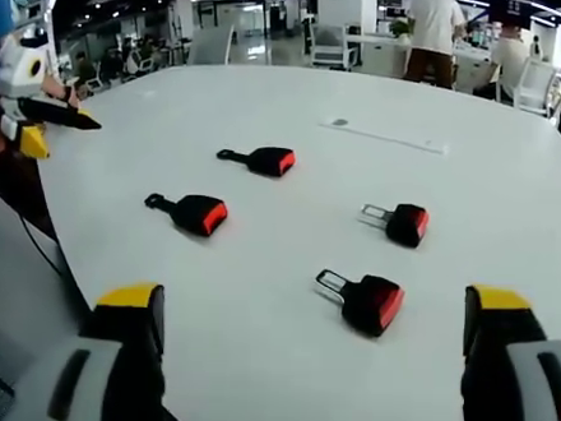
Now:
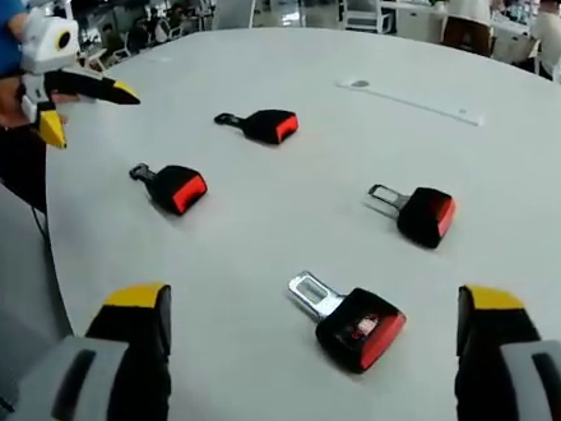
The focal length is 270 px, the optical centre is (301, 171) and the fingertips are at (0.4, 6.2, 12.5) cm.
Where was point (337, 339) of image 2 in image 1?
[357, 313]
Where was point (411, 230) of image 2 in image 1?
[397, 236]
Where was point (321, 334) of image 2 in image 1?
[346, 310]
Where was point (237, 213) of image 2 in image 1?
[257, 232]
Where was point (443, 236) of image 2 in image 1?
[421, 238]
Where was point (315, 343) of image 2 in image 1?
[341, 319]
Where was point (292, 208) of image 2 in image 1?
[302, 226]
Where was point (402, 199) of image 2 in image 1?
[388, 214]
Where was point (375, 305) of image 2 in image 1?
[382, 285]
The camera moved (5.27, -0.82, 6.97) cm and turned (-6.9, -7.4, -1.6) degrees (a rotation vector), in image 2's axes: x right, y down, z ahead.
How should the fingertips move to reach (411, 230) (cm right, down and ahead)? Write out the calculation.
In image 1: (397, 236)
Lens distortion: small
Corrected for the turn = (397, 236) rotated by (6.9, 7.4, 1.6) degrees = (434, 208)
Disparity in x = 434 - 411 = 23 px
Pixels from centre = 434 - 301 = 133 px
Depth = (focal length * move right - pixels from centre * move ahead) / disparity = (270 * 5.27 - 133 * 6.97) / 23 = (1422.9 - 927.01) / 23 = 495.89 / 23 = 21.6 cm
Right of the camera: about 9.5 cm
Down from the camera: about 5.1 cm
From the fingertips = (right, down, depth) - fingertips = (9.5, 5.1, 21.6) - (0.4, 6.2, 12.5) = (9.1, -1.1, 9.1) cm
Between the fingers? no
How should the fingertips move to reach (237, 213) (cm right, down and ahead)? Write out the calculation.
In image 1: (257, 232)
Lens distortion: small
Corrected for the turn = (257, 232) rotated by (6.9, 7.4, 1.6) degrees = (292, 197)
Disparity in x = 292 - 237 = 55 px
Pixels from centre = 292 - 301 = -9 px
Depth = (focal length * move right - pixels from centre * move ahead) / disparity = (270 * 5.27 - (-9) * 6.97) / 55 = (1422.9 - (-62.73)) / 55 = 1485.63 / 55 = 27.0 cm
Right of the camera: about -6.6 cm
Down from the camera: about 4.4 cm
From the fingertips = (right, down, depth) - fingertips = (-6.6, 4.4, 27.0) - (0.4, 6.2, 12.5) = (-7.0, -1.8, 14.5) cm
Between the fingers? no
